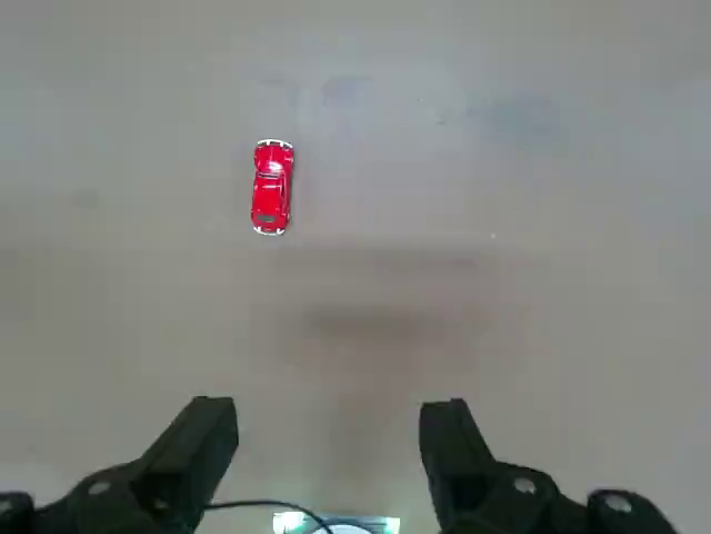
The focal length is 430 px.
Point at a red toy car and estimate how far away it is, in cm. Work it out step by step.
Location: (270, 210)
Opposite edges: (269, 235), (275, 139)
Size in the image = √((275 - 269)² + (235 - 139)²) = 96 px
True size ≈ 11.7 cm
Distance = focal length · true size / size in the image = 430 · 11.7 / 96 = 52.4 cm
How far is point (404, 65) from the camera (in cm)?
50.7
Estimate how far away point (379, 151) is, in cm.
53.3
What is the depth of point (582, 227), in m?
0.55
